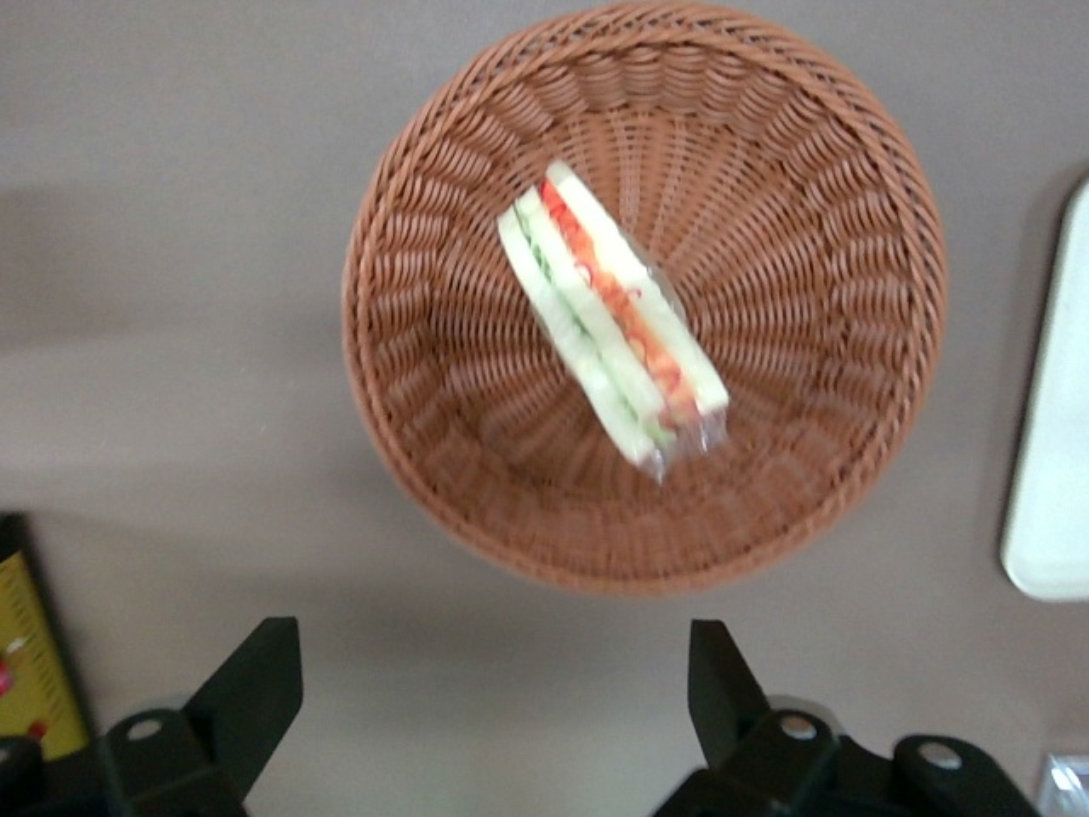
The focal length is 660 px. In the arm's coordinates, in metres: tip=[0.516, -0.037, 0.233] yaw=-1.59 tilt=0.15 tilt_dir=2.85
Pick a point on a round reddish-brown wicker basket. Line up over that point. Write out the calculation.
Round reddish-brown wicker basket: pixel (443, 460)
Spot straight below the gripper: (540, 391)
Error right in the picture ≈ -0.053 m
Error up in the picture ≈ -0.034 m
Picture right, in the arm's axes = (cos(yaw), sin(yaw)) = (cos(-1.59), sin(-1.59)) = (-0.019, -1.000)
Picture up, in the arm's axes = (-sin(yaw), cos(yaw)) = (1.000, -0.019)
Move = error right · picture right + error up · picture up = -0.053 · (-0.019, -1.000) + (-0.034) · (1.000, -0.019) = (-0.033, 0.054) m
Goal = tip + move = (0.516, -0.037) + (-0.033, 0.054) = (0.483, 0.017) m
Distance to move = √((-0.033)² + 0.054²) = 0.063 m
Lined up before moving (within 0.02 m)? 0.063 ≥ 0.02, so no
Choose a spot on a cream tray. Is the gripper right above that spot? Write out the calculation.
Cream tray: pixel (1050, 509)
Spot straight below the gripper: (540, 391)
Error right in the picture ≈ 0.315 m
Error up in the picture ≈ -0.080 m
Picture right, in the arm's axes = (cos(yaw), sin(yaw)) = (cos(-1.59), sin(-1.59)) = (-0.019, -1.000)
Picture up, in the arm's axes = (-sin(yaw), cos(yaw)) = (1.000, -0.019)
Move = error right · picture right + error up · picture up = 0.315 · (-0.019, -1.000) + (-0.080) · (1.000, -0.019) = (-0.086, -0.313) m
Goal = tip + move = (0.516, -0.037) + (-0.086, -0.313) = (0.430, -0.350) m
Distance to move = √((-0.086)² + (-0.313)²) = 0.325 m
Lined up (within 0.02 m)? 0.325 ≥ 0.02, so no
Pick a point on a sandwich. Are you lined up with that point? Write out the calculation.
Sandwich: pixel (610, 314)
Spot straight below the gripper: (540, 391)
Error right in the picture ≈ 0.034 m
Error up in the picture ≈ 0.057 m
Picture right, in the arm's axes = (cos(yaw), sin(yaw)) = (cos(-1.59), sin(-1.59)) = (-0.019, -1.000)
Picture up, in the arm's axes = (-sin(yaw), cos(yaw)) = (1.000, -0.019)
Move = error right · picture right + error up · picture up = 0.034 · (-0.019, -1.000) + 0.057 · (1.000, -0.019) = (0.056, -0.035) m
Goal = tip + move = (0.516, -0.037) + (0.056, -0.035) = (0.572, -0.072) m
Distance to move = √(0.056² + (-0.035)²) = 0.066 m
Lined up (within 0.02 m)? 0.066 ≥ 0.02, so no
